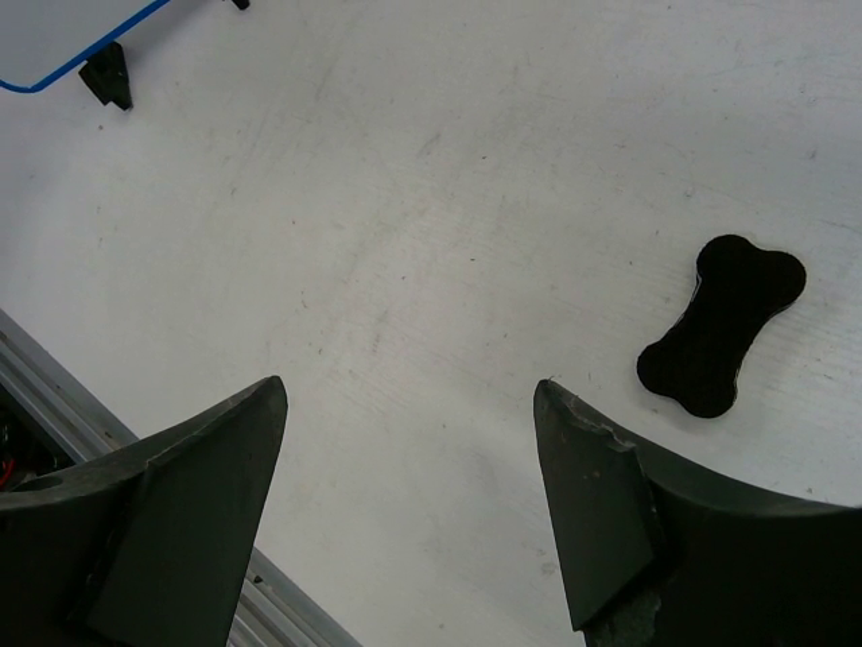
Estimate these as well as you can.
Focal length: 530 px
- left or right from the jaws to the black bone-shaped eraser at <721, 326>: right
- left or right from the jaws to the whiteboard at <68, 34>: left
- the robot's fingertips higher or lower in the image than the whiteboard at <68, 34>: lower
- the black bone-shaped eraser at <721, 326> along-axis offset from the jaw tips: 5.3 cm
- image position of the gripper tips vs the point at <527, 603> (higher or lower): higher
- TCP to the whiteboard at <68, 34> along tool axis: 35.0 cm
